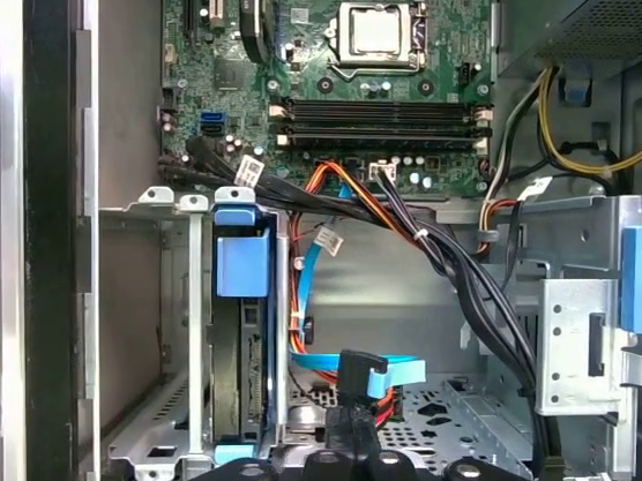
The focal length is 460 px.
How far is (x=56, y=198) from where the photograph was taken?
0.594 feet

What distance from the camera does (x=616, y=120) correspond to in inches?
13.99

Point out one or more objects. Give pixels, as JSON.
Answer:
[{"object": "bare-metal drive cage", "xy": [185, 313]}, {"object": "flat blue data cable", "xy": [320, 361]}]

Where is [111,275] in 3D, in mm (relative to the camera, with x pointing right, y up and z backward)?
(-118, -20, -257)

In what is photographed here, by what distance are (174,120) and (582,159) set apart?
314 millimetres

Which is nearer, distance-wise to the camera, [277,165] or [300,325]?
[300,325]

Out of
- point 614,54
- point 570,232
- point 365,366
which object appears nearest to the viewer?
point 365,366

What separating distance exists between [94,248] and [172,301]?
0.17m

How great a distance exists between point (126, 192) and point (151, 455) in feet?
0.48

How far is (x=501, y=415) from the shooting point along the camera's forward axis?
30.4cm

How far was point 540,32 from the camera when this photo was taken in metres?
0.29

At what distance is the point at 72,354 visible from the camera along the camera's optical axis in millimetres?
183

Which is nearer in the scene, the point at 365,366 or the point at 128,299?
the point at 365,366

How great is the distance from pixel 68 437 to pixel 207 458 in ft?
0.19

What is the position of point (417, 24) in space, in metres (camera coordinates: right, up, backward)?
(0.072, 0.161, -0.341)

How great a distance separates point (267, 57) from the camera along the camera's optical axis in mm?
313

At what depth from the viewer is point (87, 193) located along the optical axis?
7.40 inches

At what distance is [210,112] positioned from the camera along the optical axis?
1.087 feet
